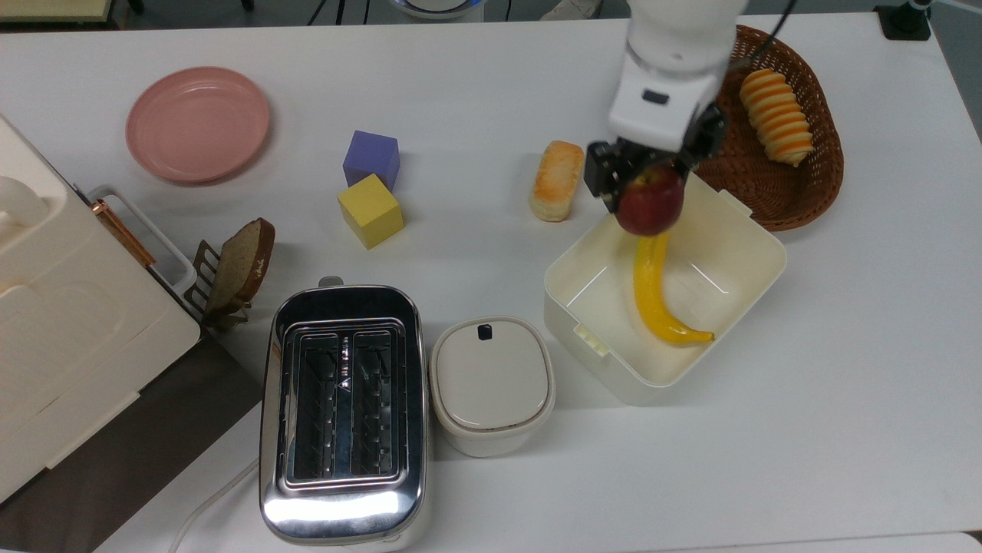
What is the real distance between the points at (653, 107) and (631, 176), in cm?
14.2
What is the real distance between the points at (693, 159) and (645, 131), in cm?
18.0
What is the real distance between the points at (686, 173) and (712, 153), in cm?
3.4
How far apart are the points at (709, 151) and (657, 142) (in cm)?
17.8
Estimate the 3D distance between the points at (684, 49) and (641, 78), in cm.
4.2
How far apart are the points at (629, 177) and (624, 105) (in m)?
0.140
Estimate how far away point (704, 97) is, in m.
0.570
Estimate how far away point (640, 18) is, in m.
0.544
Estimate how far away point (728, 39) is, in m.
0.542
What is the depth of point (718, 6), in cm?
49.7
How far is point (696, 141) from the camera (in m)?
0.728
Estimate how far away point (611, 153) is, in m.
0.670
